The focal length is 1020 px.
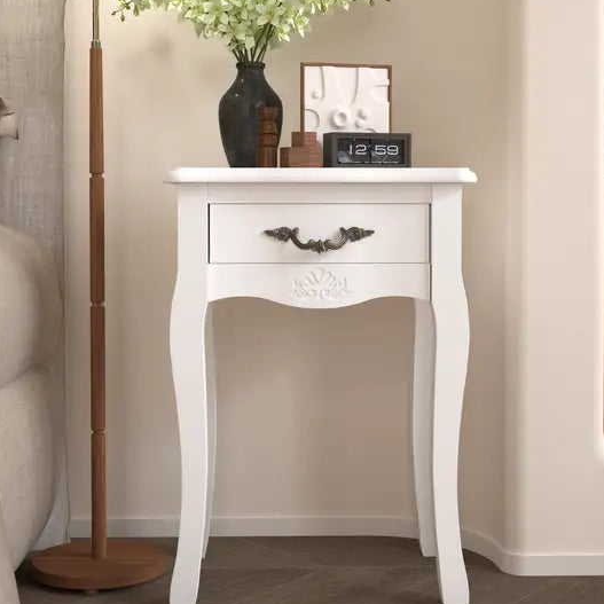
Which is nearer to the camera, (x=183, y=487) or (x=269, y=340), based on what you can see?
(x=183, y=487)

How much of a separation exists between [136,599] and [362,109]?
3.28 ft

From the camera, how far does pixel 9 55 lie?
6.84 ft

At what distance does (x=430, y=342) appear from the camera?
6.51 feet

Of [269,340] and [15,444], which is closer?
[15,444]

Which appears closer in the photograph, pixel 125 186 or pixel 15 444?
pixel 15 444

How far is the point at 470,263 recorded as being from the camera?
2.18 m

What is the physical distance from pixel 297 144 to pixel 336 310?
523 millimetres

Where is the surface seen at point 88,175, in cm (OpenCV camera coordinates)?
(-46, -27, 220)

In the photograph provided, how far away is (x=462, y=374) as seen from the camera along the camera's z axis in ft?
5.68

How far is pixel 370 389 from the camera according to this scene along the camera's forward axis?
88.4 inches

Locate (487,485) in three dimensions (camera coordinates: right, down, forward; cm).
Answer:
(39, 38, 216)

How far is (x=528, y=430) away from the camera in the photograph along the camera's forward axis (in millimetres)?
1955

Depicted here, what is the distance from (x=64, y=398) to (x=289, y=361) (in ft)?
1.59

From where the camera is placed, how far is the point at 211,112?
2.18 metres

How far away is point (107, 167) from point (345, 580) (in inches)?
38.9

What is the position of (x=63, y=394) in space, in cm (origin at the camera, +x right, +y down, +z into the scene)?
(-50, 19, 215)

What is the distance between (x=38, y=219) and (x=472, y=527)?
3.65 feet

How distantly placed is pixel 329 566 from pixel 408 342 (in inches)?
20.1

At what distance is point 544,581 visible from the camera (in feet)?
6.29

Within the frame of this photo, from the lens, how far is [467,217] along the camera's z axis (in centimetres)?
217
